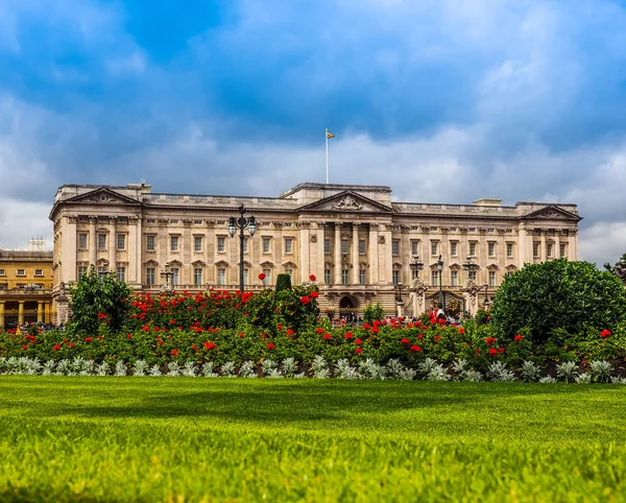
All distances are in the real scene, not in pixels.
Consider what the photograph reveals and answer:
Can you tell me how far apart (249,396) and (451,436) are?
5.03 metres

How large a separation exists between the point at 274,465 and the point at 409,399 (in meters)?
6.94

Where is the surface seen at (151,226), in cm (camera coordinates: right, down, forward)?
(-1538, -234, 7906)

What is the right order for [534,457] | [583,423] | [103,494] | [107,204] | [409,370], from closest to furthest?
[103,494]
[534,457]
[583,423]
[409,370]
[107,204]

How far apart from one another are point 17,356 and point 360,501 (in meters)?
18.3

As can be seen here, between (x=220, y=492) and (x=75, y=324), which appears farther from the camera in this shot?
(x=75, y=324)

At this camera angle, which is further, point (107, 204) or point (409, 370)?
point (107, 204)

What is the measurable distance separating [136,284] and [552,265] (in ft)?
205

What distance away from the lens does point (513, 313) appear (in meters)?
18.1

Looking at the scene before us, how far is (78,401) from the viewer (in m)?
12.7

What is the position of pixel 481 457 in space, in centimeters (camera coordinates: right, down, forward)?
(120, 146, 588)

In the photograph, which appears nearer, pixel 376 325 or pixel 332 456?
pixel 332 456

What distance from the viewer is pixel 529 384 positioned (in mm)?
15094

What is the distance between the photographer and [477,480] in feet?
16.6

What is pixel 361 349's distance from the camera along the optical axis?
17.8 meters

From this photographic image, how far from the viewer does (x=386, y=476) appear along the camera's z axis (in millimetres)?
5238

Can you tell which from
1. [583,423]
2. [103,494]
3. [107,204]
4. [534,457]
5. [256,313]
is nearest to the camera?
[103,494]

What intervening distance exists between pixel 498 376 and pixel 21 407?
29.7 feet

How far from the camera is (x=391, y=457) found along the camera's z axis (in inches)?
232

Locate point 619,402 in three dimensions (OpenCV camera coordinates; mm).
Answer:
(4408, 2170, 11930)

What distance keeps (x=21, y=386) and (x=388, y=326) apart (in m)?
8.03

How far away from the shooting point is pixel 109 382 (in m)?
16.5

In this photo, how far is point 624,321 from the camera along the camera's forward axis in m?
17.3
